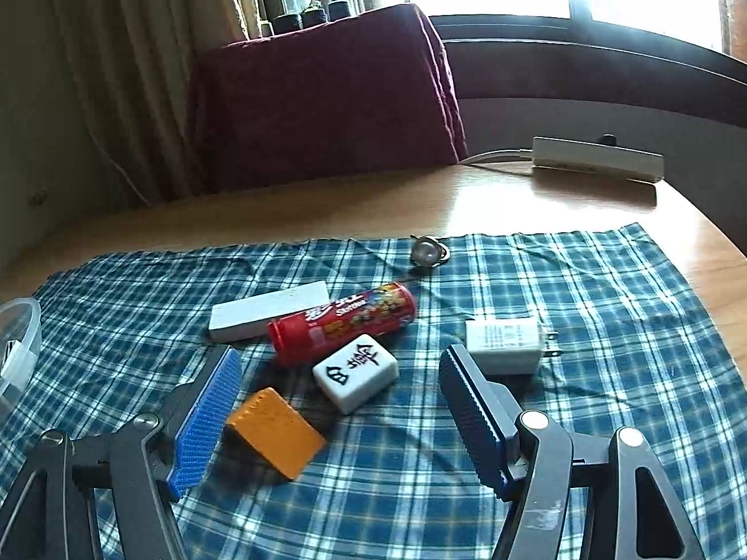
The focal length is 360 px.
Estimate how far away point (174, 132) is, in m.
0.66
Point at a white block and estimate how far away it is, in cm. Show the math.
Location: (361, 369)
Edges: (325, 394), (386, 350)
Span in the image = sqrt((386 - 325)**2 + (394 - 350)**2) = 75 px
Real span ~ 4.1 cm
Distance = focal length * real span / span in the image = 360 * 4.1 / 75 = 19.7 cm
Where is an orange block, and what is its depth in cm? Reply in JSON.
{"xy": [265, 421], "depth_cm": 16.2}
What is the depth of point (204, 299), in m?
0.30
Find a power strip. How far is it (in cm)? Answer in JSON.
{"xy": [550, 153], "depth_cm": 37.7}
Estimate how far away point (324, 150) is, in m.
0.52
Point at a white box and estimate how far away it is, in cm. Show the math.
Location: (236, 320)
Edges: (208, 327), (329, 299)
Span in the image = sqrt((329 - 208)**2 + (327 - 299)**2) = 124 px
Real span ~ 9.0 cm
Distance = focal length * real span / span in the image = 360 * 9.0 / 124 = 26.1 cm
